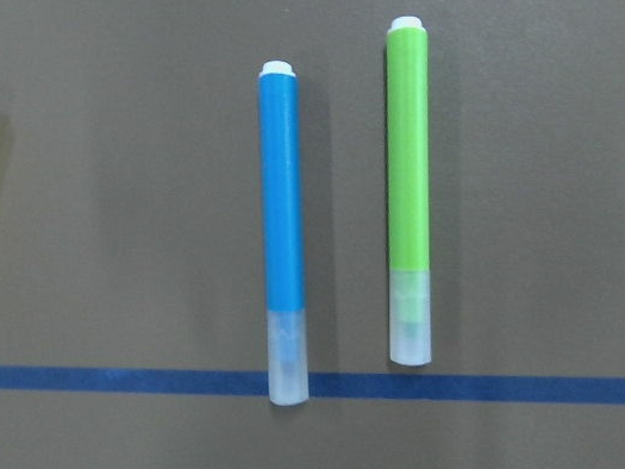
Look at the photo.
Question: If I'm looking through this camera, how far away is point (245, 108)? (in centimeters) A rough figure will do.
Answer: 23 cm

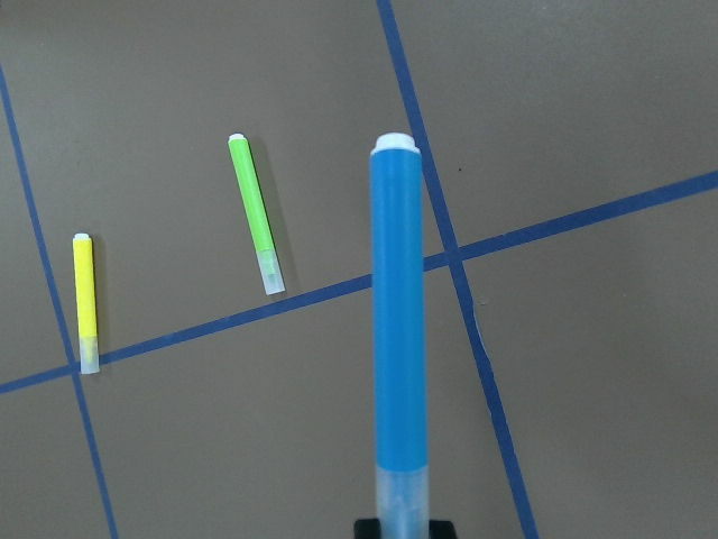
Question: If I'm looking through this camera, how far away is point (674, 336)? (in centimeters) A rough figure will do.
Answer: 32 cm

